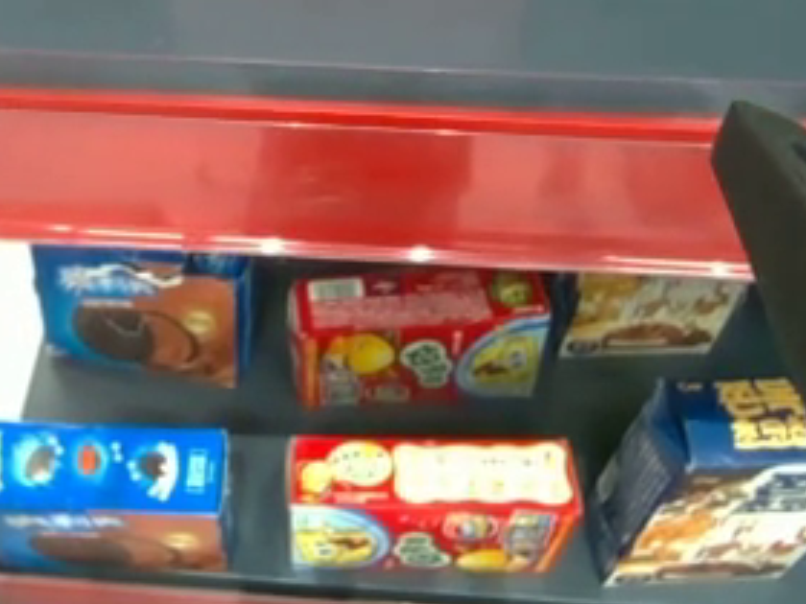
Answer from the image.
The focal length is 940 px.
Query: What's the depth of the red snack box at (404,501) in this frame? No need to be exact.
Result: 48 centimeters
Query: Can u tell how long the red snack box at (404,501) is
No need to be exact.
Result: 15 centimeters
